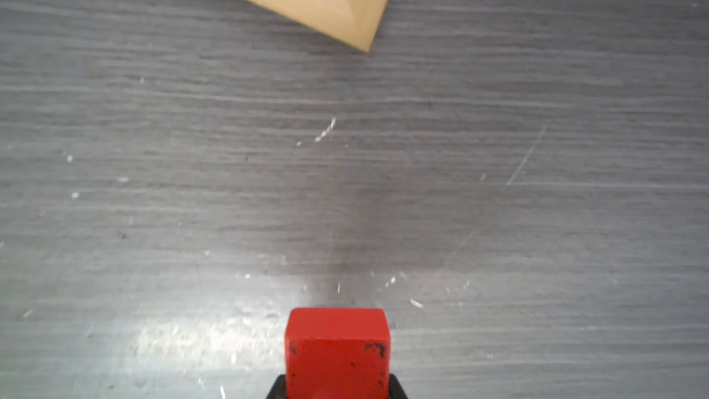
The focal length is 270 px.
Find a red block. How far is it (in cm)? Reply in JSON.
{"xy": [336, 342], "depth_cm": 8.0}
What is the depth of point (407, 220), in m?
0.128
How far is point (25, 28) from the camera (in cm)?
10.5
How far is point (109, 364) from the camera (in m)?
0.135
